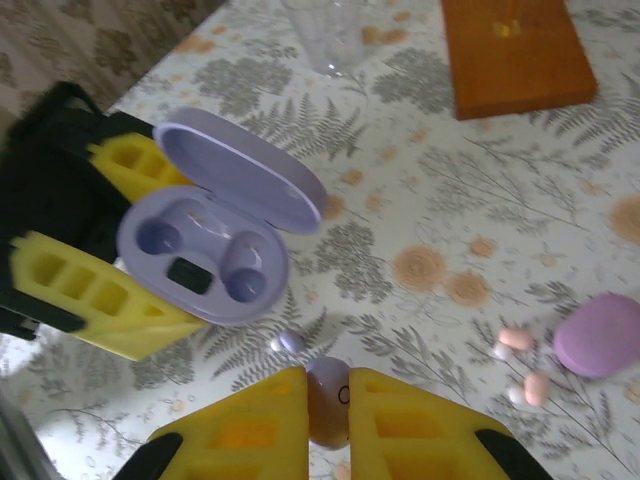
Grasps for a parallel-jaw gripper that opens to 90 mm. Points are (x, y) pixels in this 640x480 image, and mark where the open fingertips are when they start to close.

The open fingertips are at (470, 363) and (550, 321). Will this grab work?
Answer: Yes

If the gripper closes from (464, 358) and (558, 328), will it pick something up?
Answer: Yes

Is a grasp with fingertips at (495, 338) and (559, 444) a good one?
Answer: No

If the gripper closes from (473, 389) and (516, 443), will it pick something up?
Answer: No

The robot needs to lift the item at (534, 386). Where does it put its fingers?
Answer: [[509, 367], [551, 420]]

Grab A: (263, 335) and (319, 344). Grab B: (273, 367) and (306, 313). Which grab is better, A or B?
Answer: A

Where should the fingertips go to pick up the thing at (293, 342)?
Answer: [[258, 365], [323, 317]]

